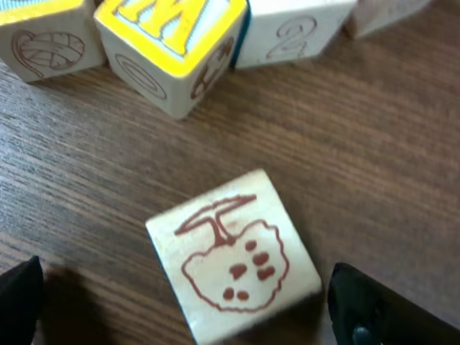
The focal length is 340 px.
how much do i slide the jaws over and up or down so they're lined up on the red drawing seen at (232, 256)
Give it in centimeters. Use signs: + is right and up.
[1.0, 2.0]
